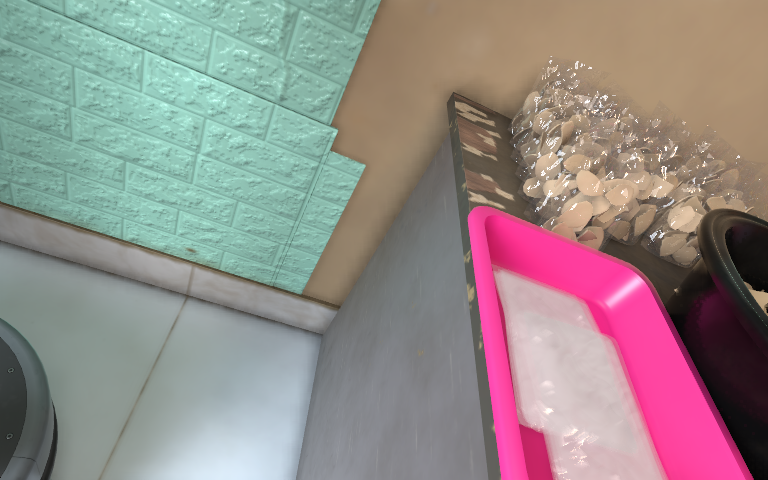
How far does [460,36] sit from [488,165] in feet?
0.70

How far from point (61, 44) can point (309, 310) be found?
2.294 ft

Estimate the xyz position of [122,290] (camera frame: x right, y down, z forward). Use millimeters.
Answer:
(-599, 116, 1012)

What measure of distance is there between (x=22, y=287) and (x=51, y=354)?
17.4 centimetres

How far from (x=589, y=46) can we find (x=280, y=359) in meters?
0.89

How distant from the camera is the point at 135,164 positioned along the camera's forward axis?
2.686 feet

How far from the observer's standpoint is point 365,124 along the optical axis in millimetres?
745

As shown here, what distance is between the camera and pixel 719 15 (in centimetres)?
60.4

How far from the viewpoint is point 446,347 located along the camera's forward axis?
0.48 meters

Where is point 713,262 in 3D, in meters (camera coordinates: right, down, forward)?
(0.267, 0.018, 0.358)

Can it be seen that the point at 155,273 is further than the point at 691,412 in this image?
Yes

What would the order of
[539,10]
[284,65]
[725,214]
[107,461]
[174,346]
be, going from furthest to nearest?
[174,346] → [107,461] → [284,65] → [539,10] → [725,214]

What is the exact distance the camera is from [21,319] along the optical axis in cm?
88.6

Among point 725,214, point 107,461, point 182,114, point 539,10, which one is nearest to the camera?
point 725,214

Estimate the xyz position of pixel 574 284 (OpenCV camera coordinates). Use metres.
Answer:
(0.194, 0.045, 0.450)

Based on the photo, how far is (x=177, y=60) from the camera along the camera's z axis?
2.235 feet

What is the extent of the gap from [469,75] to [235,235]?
0.57m

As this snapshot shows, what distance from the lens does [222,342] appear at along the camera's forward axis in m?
1.03

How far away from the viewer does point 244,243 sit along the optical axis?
3.104ft

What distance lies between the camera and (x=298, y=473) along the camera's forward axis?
35.23 inches

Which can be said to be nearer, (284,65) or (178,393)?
(284,65)

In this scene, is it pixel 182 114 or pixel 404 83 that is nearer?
pixel 404 83

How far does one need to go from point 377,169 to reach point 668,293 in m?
0.49
